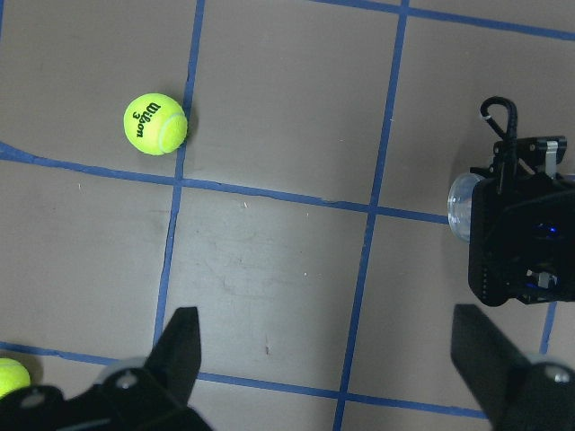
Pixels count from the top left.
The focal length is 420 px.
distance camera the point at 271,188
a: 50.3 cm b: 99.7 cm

a: 50.3 cm

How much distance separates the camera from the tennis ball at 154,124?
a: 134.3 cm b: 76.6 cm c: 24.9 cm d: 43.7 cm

d: 43.7 cm

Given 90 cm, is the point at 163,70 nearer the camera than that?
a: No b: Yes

b: Yes

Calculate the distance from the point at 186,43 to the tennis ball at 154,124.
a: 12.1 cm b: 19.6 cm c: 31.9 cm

a: 12.1 cm

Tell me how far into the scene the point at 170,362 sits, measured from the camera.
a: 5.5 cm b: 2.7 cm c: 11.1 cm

c: 11.1 cm

